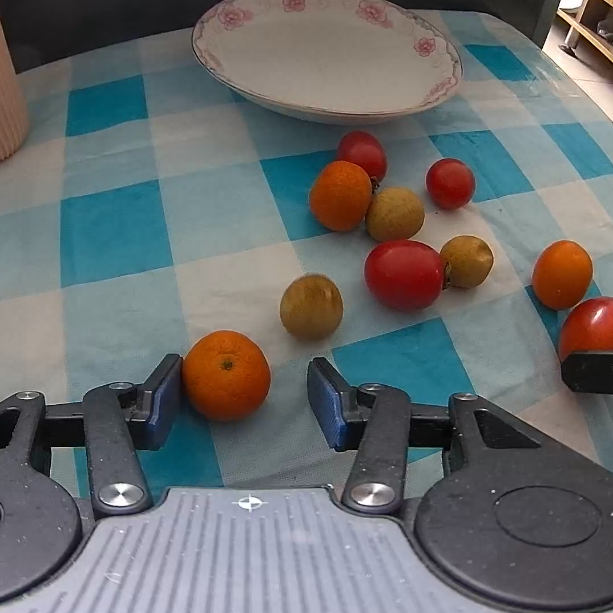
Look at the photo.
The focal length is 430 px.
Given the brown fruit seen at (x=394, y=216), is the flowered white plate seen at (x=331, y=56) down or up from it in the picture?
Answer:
Up.
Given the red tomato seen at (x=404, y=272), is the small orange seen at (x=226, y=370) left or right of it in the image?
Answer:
Left.
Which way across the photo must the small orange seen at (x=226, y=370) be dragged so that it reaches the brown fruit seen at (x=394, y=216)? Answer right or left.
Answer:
Right.
